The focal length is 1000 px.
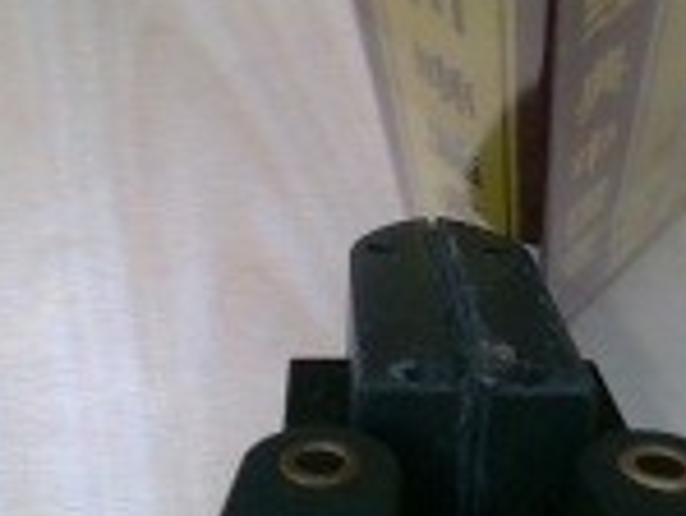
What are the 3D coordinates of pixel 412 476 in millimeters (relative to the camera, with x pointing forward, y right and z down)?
(74, 5, 16)

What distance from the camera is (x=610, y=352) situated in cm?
12.1

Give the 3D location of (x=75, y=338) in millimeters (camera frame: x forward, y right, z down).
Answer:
(134, -36, 11)

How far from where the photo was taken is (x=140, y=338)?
5.19 inches

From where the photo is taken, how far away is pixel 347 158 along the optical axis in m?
0.138

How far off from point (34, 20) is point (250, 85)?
40mm

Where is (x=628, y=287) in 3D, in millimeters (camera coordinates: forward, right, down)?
(124, 35, 4)

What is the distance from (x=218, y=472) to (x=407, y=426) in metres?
0.055

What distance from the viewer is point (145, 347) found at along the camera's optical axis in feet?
0.431

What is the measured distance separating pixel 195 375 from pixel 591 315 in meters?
0.050

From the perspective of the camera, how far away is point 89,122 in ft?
0.486

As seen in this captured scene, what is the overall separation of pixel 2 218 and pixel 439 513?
0.302 feet

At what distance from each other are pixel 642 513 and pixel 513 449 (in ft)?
0.035

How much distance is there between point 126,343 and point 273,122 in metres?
0.037

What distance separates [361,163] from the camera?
5.40 inches

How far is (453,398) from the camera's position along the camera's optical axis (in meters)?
0.072

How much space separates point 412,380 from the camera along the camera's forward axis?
0.072 m

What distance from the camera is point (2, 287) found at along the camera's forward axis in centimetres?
13.9
